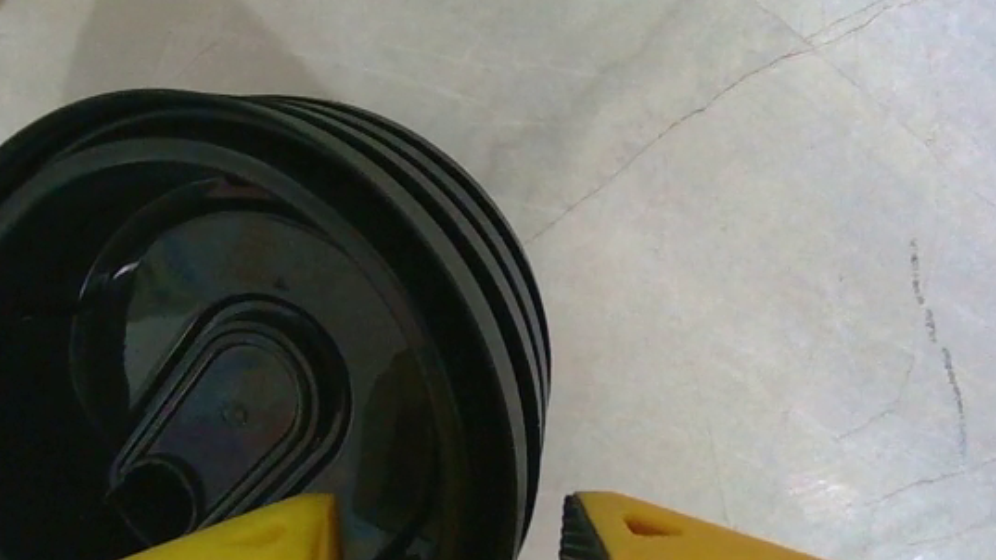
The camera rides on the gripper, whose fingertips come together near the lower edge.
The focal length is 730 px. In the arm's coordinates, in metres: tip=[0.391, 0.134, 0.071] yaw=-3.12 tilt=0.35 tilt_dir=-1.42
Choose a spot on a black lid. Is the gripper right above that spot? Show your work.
Black lid: at (197, 310)
Where the gripper would land: (453, 533)
Offset right in the image ≈ -0.039 m
Offset up in the image ≈ 0.026 m
Image right, in the arm's axes = (cos(yaw), sin(yaw)) = (cos(-3.12), sin(-3.12)) = (-1.000, -0.022)
Image up, in the arm's axes = (-sin(yaw), cos(yaw)) = (0.022, -1.000)
Move = offset right × image right + offset up × image up = -0.039 × (-1.000, -0.022) + 0.026 × (0.022, -1.000) = (0.040, -0.025) m
New position = tip + move = (0.391, 0.134) + (0.040, -0.025) = (0.431, 0.109) m
Distance to move = √(0.040² + (-0.025)²) = 0.047 m
Lined up (within 0.02 m)? 0.047 ≥ 0.02, so no
